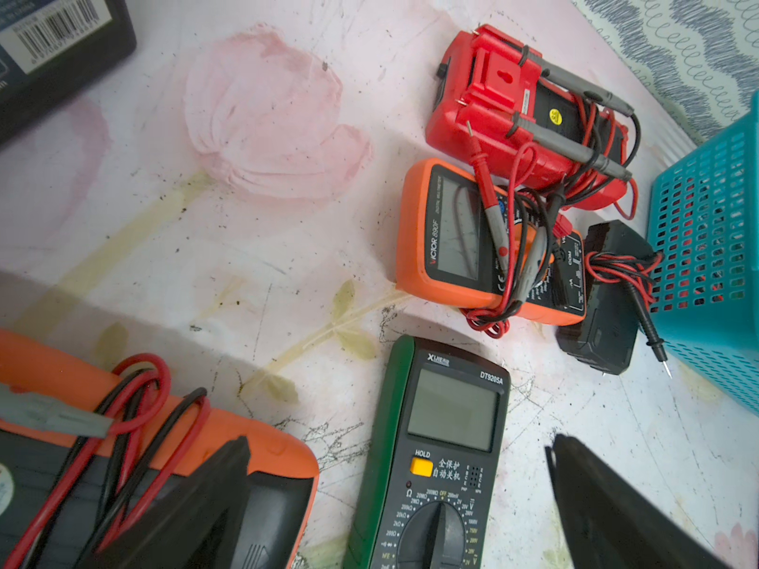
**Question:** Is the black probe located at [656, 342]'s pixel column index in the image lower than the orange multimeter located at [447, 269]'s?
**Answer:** no

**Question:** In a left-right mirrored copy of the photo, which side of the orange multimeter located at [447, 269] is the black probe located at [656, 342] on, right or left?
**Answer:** left

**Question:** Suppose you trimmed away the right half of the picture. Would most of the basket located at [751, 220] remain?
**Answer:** no

